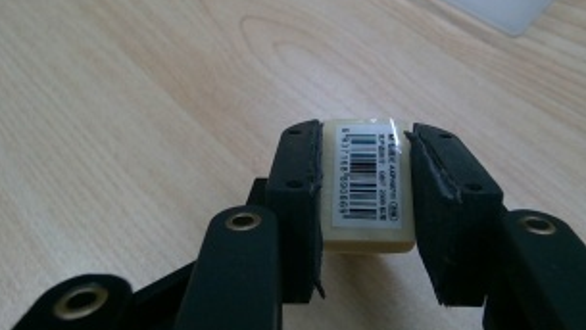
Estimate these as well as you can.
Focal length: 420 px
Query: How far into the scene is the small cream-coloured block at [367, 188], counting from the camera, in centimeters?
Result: About 9.3 cm
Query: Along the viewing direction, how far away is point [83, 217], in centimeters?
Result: About 13.8 cm
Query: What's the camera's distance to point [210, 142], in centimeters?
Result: About 14.9 cm
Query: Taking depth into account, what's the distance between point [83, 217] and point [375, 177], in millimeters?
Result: About 95 mm
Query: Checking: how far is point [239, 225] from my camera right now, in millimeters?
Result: About 74 mm
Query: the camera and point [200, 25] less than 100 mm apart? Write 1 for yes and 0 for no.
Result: 0
